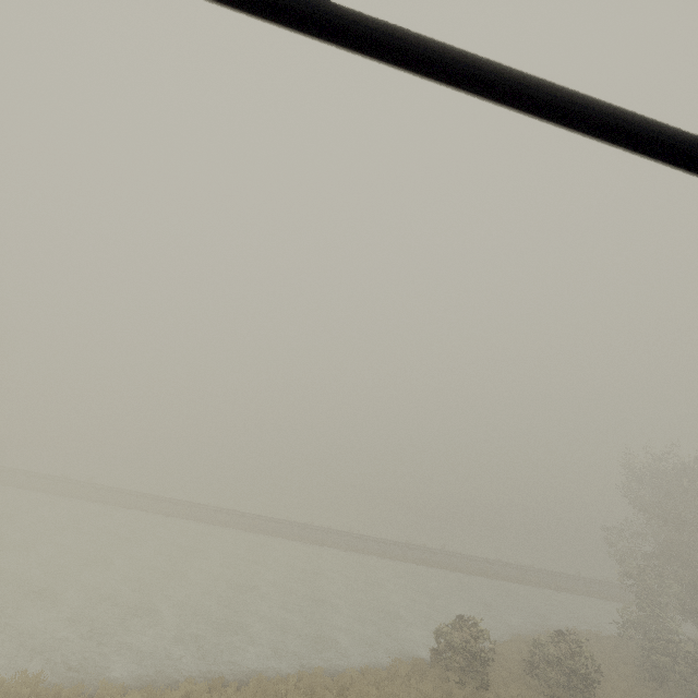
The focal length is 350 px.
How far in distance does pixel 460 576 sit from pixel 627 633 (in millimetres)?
15725

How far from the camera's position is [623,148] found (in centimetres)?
77

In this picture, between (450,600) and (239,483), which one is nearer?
(450,600)

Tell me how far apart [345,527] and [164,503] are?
23.8m

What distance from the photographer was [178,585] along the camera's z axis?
2305cm

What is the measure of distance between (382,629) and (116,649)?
1504cm

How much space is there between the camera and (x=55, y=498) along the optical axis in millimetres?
34906

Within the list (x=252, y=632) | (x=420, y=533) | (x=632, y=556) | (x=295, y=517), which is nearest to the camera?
(x=252, y=632)

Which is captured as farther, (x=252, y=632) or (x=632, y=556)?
(x=632, y=556)

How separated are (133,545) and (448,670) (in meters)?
24.8

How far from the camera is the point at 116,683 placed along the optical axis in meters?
13.7

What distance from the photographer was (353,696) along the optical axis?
14.8 m

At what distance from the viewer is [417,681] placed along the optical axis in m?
17.3

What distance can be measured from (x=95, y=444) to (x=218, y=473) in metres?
29.3

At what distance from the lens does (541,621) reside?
95.9 feet

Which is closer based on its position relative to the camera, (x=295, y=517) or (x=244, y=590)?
(x=244, y=590)

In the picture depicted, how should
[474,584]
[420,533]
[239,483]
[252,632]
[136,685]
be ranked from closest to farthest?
[136,685]
[252,632]
[474,584]
[420,533]
[239,483]

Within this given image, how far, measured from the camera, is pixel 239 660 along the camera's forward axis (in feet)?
54.5
